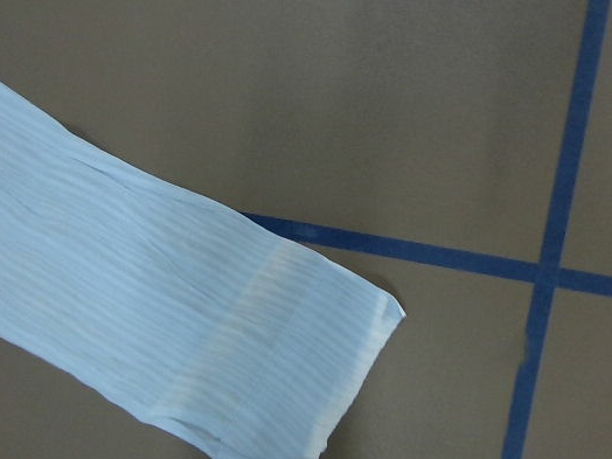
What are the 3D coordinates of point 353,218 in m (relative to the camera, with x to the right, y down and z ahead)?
(0.024, -0.005, 0.278)

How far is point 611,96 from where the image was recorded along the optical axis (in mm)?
258

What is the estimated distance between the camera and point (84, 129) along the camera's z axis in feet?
0.97

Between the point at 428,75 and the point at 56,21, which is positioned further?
the point at 56,21

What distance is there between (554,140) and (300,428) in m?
0.19

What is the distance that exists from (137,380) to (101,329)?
0.03 m

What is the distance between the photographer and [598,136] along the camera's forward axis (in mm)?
260

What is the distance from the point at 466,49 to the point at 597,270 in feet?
0.42

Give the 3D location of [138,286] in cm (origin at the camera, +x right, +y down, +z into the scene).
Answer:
(-9.1, 3.1, 29.4)

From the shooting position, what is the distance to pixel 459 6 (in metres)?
0.27

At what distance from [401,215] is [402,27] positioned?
3.73 inches

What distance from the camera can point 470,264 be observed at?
27.1 centimetres

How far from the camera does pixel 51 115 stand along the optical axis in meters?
0.30

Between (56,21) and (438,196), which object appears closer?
(438,196)

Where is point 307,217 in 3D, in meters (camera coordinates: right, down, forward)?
(0.001, -0.006, 0.281)

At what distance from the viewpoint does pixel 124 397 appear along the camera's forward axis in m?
0.30

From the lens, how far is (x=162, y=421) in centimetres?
29.6

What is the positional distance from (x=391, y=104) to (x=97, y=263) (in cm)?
17.9

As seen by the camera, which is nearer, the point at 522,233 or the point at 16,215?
the point at 522,233

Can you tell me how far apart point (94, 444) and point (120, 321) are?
7.2 centimetres

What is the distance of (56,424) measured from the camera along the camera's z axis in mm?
307
